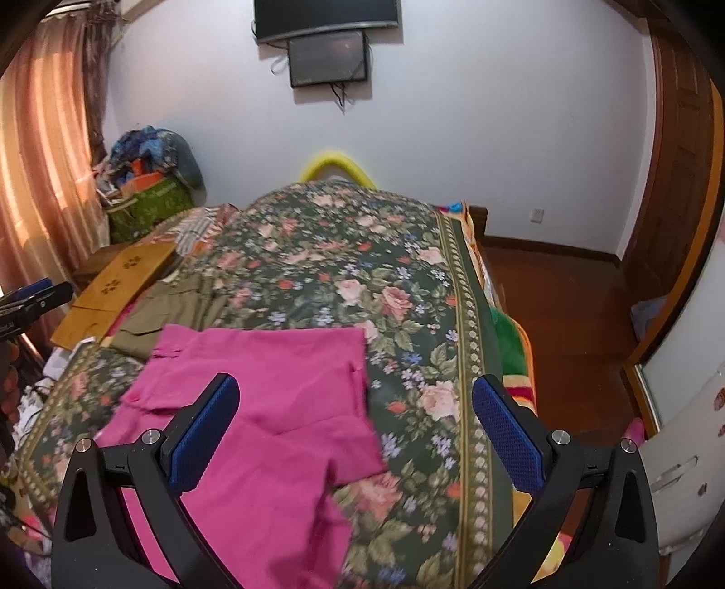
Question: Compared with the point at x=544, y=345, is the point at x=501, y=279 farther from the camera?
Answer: Yes

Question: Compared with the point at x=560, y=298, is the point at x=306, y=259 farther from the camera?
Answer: No

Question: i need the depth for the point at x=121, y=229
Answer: ~126 cm

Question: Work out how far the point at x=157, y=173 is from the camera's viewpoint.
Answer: ~126 cm

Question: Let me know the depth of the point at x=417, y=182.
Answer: ~144 cm

